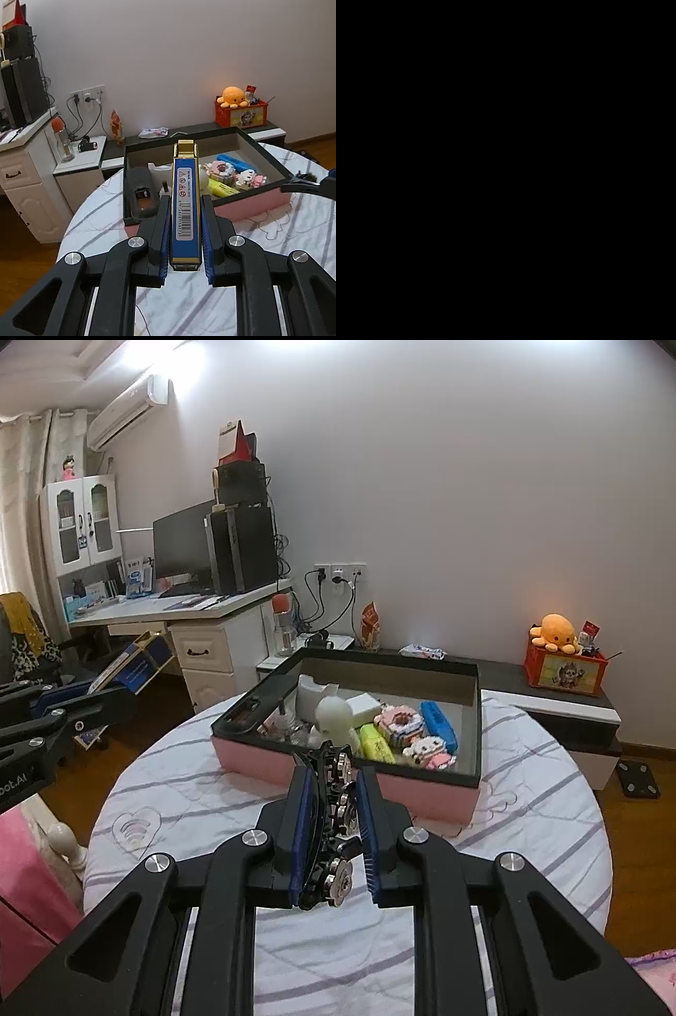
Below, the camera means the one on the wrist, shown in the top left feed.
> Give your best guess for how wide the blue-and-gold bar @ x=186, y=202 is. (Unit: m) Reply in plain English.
About 0.015 m.
